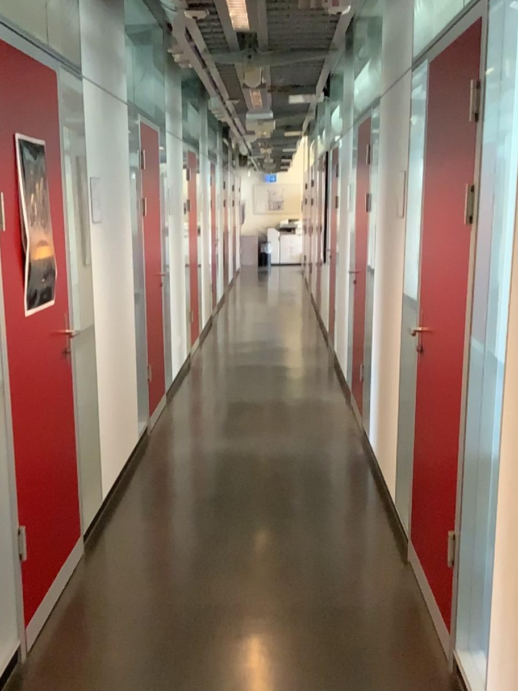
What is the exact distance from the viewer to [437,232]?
3616 millimetres

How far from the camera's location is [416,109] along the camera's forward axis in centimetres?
386

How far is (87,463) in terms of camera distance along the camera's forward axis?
171 inches

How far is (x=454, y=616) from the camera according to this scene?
3061mm

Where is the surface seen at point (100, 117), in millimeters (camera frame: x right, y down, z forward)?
(-804, -1151, 4659)

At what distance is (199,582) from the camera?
3.78m

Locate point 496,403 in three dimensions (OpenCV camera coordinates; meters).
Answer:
(0.66, 0.16, 2.56)

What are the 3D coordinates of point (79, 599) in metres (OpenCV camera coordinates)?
(-0.73, 1.03, 3.59)

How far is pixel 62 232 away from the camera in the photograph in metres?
3.80

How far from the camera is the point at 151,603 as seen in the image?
3.57m

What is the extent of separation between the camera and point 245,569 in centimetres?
392

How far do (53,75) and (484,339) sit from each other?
1.94 meters

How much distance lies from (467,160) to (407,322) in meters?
1.00

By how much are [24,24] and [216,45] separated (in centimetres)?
161

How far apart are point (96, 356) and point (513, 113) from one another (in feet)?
8.45

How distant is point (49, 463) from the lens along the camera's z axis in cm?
354

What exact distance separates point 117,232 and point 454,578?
8.92 ft
